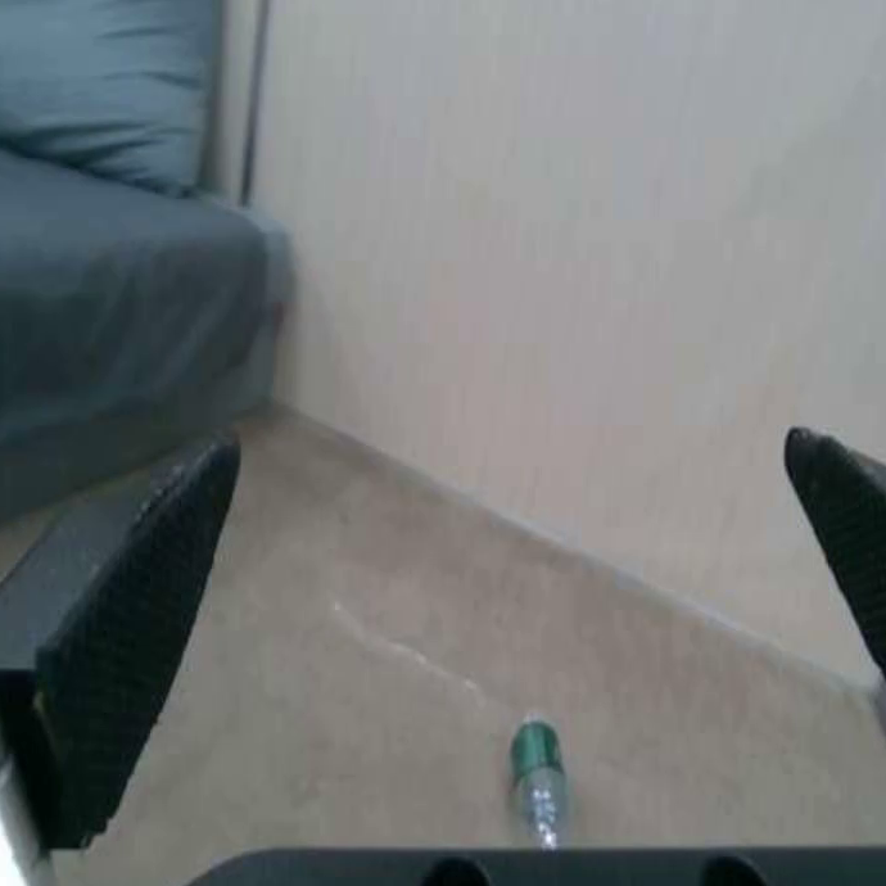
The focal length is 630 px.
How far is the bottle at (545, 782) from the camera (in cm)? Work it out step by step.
Actual size ≈ 5.3 cm
Edge pixels: (513, 784), (565, 781)
Apparent size = √((565 − 513)² + (784 − 781)²) = 52 px
Depth = focal length × actual size ÷ apparent size = 630 × 5.3 ÷ 52 = 64.2 cm
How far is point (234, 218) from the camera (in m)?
1.110
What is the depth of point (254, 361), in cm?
123.3
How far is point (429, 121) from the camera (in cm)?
109.8
